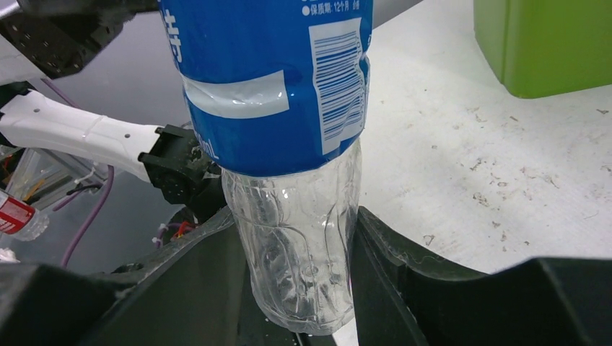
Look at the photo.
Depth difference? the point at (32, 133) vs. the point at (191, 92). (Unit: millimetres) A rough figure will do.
~308mm
